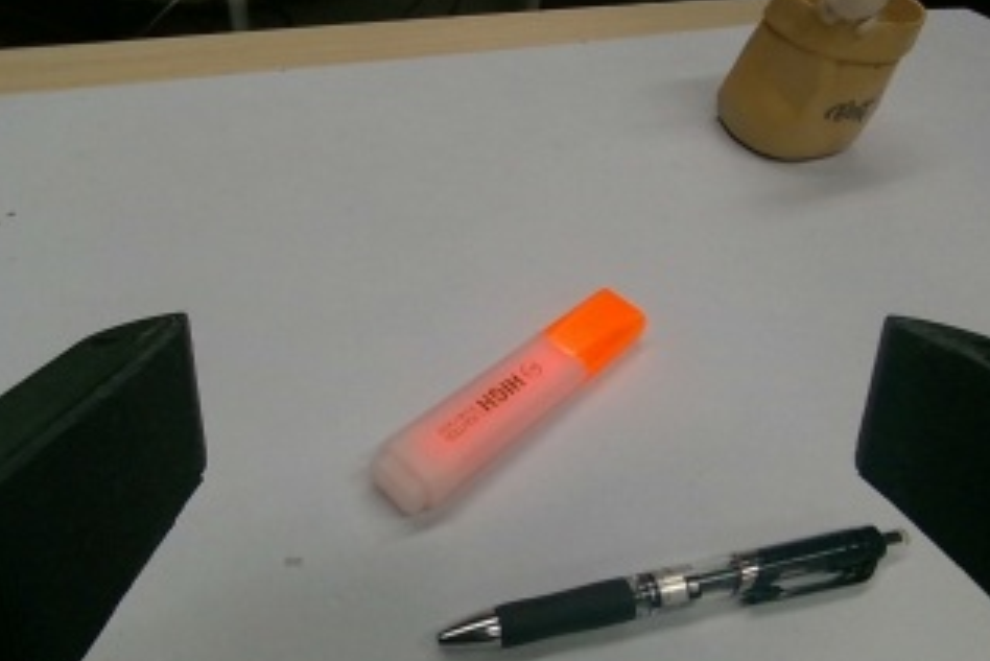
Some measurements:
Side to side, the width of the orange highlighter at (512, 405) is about 2.4 cm.
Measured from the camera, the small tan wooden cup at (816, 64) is 34.1 cm away.
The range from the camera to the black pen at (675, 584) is 19.3 cm.
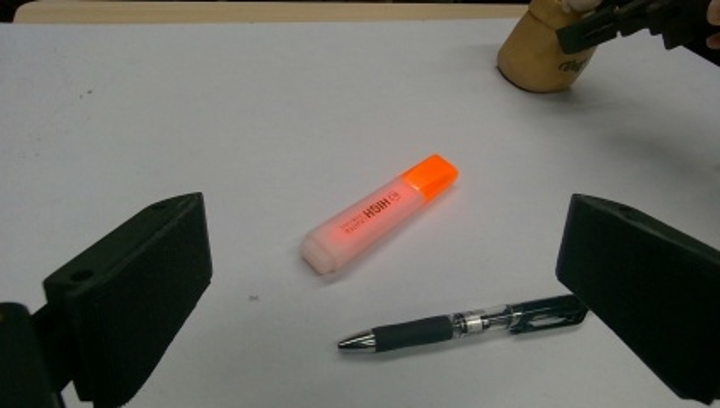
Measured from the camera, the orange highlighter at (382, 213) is 20.7 cm away.
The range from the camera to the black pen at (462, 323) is 17.9 cm.
